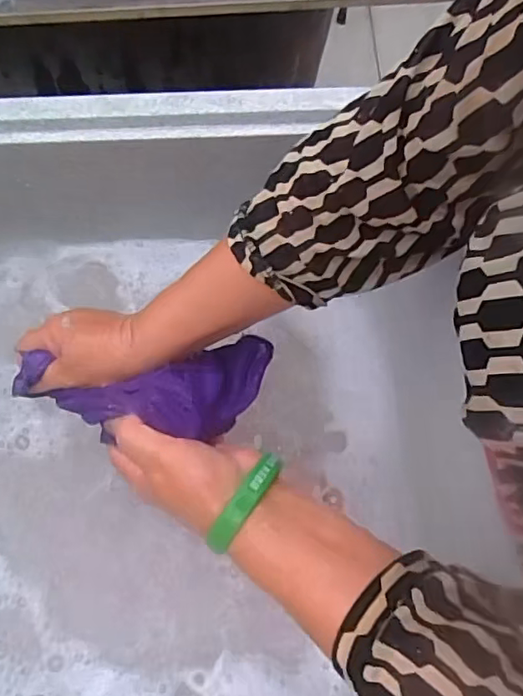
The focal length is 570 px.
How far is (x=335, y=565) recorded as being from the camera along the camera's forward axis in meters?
0.317

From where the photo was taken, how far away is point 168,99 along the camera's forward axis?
41.8 centimetres

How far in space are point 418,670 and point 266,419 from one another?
0.269 m

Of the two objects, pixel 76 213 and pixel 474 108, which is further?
pixel 76 213

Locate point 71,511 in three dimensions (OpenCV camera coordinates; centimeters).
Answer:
(-16.9, 14.1, 50.9)

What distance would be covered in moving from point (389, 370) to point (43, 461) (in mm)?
324

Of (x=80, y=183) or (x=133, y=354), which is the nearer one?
(x=133, y=354)

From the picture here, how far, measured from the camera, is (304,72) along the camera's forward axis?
64.6 cm

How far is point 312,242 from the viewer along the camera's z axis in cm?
33.2

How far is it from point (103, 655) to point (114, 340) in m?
0.261

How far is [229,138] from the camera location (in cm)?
42.8

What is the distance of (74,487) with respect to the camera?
0.513 metres

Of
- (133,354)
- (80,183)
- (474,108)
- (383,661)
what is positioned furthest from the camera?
(80,183)

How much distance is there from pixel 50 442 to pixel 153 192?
0.244 metres

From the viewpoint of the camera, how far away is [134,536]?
0.508 m

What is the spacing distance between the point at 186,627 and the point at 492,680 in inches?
10.90

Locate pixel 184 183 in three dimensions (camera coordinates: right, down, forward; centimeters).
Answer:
(-6.8, -14.5, 48.1)

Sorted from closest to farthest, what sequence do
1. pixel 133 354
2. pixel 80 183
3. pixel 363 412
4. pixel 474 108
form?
pixel 474 108 → pixel 133 354 → pixel 80 183 → pixel 363 412

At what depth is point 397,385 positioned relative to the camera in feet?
1.785

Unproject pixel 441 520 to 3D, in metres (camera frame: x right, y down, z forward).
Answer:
(0.146, 0.139, 0.516)

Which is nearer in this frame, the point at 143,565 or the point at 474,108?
the point at 474,108

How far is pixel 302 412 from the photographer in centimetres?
53.7

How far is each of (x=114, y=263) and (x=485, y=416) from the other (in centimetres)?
40.5
